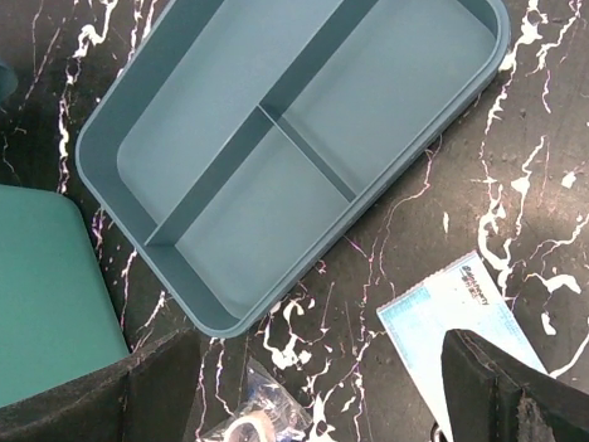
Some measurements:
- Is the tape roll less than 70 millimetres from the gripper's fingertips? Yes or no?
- No.
